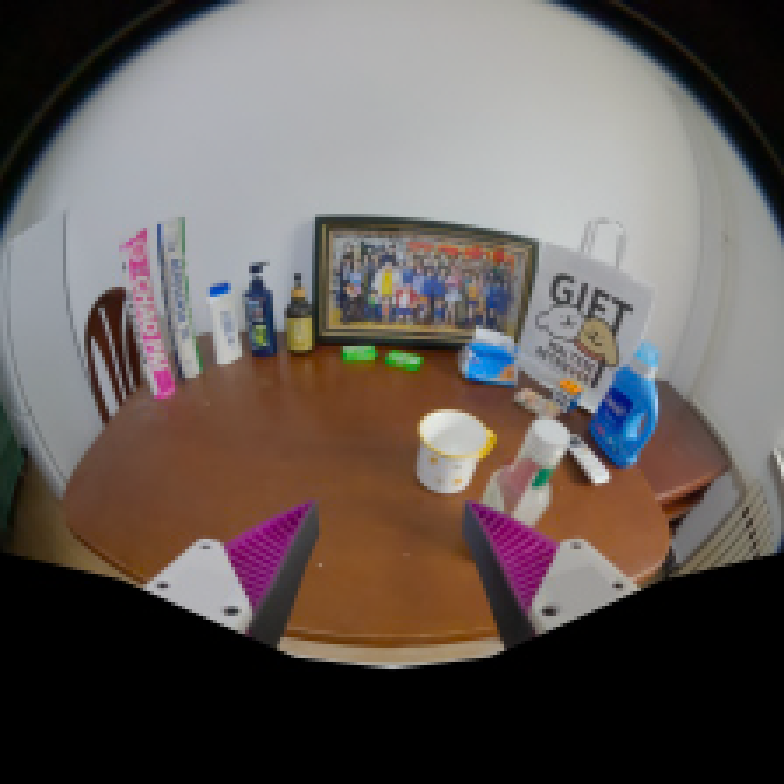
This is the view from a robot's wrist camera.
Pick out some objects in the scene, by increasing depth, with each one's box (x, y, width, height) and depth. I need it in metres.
- clear bottle with white cap: [483, 420, 87, 105], 0.262 m
- blue detergent bottle: [588, 343, 70, 126], 0.461 m
- white remote control: [570, 434, 39, 52], 0.461 m
- white mug: [416, 410, 81, 84], 0.463 m
- white gift bag: [518, 217, 136, 196], 0.573 m
- white bottle with blue cap: [206, 284, 36, 80], 0.611 m
- dark blue pump bottle: [245, 262, 31, 95], 0.680 m
- brown glass bottle: [284, 273, 28, 81], 0.688 m
- blue tissue pack: [458, 343, 60, 45], 0.692 m
- small green box: [385, 350, 39, 21], 0.723 m
- small green box: [343, 346, 35, 18], 0.727 m
- framed group photo: [312, 217, 227, 129], 0.754 m

